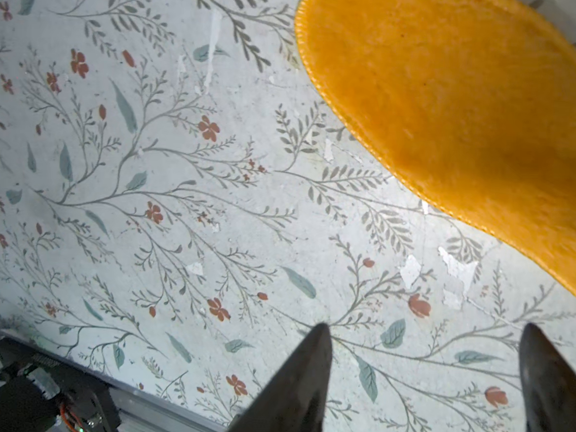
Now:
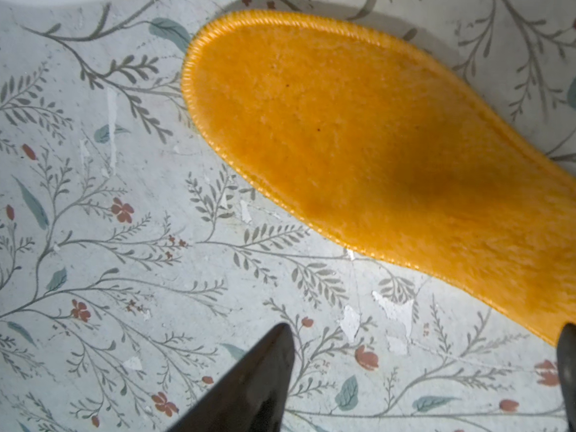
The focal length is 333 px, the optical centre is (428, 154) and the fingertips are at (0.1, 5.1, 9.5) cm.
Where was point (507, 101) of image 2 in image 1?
out of view
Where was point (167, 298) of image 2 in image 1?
[237, 216]
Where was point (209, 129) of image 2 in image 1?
[314, 65]
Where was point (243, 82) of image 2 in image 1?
[358, 25]
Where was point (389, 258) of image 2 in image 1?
[466, 219]
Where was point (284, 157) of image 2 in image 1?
[383, 105]
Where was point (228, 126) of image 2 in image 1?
[333, 65]
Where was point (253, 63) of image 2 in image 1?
[372, 8]
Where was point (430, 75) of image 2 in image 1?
[553, 49]
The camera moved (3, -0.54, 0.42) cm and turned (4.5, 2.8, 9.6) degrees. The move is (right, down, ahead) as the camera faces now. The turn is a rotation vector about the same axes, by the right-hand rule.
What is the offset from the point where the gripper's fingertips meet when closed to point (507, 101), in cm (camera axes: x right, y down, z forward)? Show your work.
Same point in image 1: out of view, so can't triangulate
Depth by eye: about 11.2 cm
Right of the camera: about 2.7 cm
Down from the camera: about -1.6 cm
Offset = (right, down, depth) - fingertips = (2.7, -1.6, 11.2) - (0.1, 5.1, 9.5) = (2.6, -6.7, 1.7) cm
Between the fingers? no
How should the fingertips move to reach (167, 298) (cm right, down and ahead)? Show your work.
Same point in image 1: (237, 216)
Lens distortion: small
Without the rotation = (237, 216) rotated by (-4.5, -2.8, -9.6) degrees = (226, 280)
Shift in x = 226 - 167 = 59 px
Pixels from centre = 226 - 428 = -202 px
Depth = (focal length * move right - pixels from centre * move ahead) / shift = (333 * 3 - (-202) * 0.42) / 59 = (999 - (-84.84)) / 59 = 1083.84 / 59 = 18.4 cm
Right of the camera: about -14.5 cm
Down from the camera: about 7.4 cm
Offset = (right, down, depth) - fingertips = (-14.5, 7.4, 18.4) - (0.1, 5.1, 9.5) = (-14.6, 2.3, 8.9) cm
Between the fingers? no
